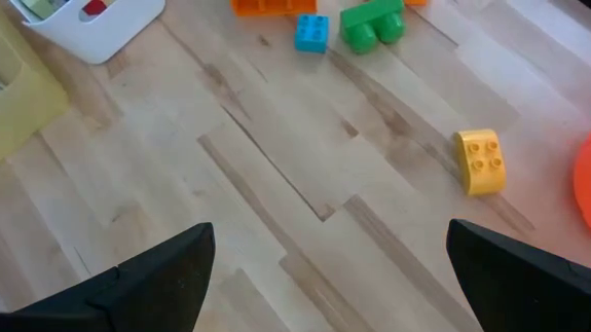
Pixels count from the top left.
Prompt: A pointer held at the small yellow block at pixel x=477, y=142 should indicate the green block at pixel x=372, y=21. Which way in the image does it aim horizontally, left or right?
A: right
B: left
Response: B

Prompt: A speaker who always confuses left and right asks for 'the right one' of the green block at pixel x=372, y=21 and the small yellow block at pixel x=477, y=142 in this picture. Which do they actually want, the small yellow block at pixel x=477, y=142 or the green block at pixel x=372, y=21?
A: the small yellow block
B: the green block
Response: B

